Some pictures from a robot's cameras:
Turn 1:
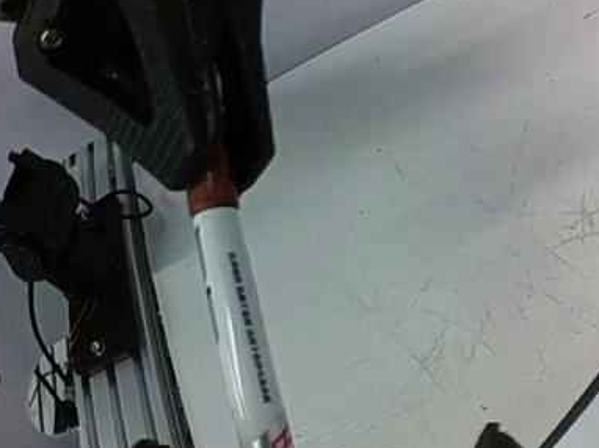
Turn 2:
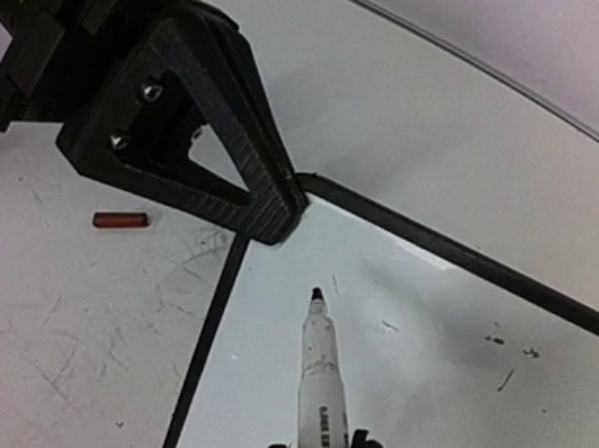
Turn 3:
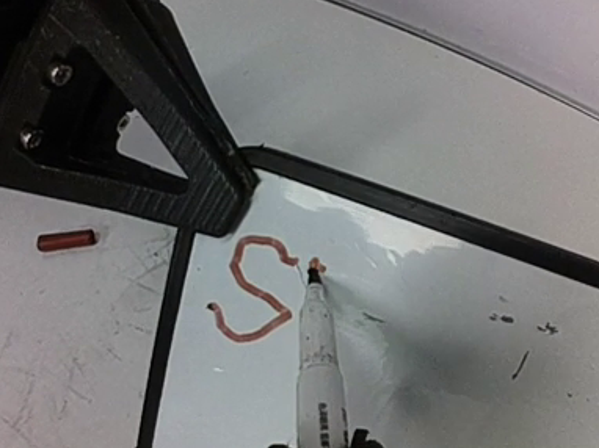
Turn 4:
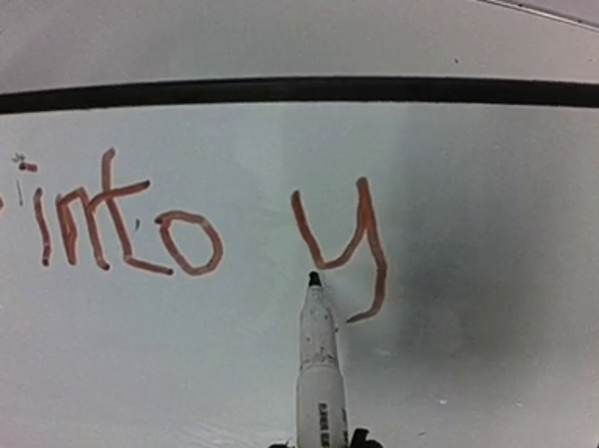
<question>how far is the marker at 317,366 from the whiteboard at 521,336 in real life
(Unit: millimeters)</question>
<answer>Approximately 74 mm</answer>
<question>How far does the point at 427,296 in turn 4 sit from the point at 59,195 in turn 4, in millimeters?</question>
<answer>Approximately 109 mm</answer>
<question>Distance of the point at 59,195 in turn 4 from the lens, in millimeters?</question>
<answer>Approximately 147 mm</answer>
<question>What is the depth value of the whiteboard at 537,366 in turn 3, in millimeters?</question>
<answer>Approximately 117 mm</answer>
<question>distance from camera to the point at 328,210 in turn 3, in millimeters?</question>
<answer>Approximately 125 mm</answer>
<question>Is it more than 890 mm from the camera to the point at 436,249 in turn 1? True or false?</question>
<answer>False</answer>
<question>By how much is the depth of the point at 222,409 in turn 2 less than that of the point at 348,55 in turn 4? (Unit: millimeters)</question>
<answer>231 mm</answer>
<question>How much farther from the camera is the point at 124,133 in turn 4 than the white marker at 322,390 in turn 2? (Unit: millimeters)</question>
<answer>31 mm</answer>
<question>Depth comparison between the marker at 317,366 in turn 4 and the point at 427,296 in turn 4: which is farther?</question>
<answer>The point at 427,296 in turn 4</answer>
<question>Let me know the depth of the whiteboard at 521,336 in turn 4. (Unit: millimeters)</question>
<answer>Approximately 150 mm</answer>
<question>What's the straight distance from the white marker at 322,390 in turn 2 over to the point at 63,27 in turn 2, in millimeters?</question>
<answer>Approximately 127 mm</answer>
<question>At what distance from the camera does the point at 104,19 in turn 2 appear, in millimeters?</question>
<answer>Approximately 147 mm</answer>
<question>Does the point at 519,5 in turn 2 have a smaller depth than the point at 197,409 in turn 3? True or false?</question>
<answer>False</answer>
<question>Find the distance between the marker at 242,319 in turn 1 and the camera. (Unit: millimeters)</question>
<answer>Approximately 101 mm</answer>
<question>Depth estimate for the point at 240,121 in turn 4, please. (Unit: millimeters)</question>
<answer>Approximately 131 mm</answer>
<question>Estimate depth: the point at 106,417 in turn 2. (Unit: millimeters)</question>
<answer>Approximately 305 mm</answer>
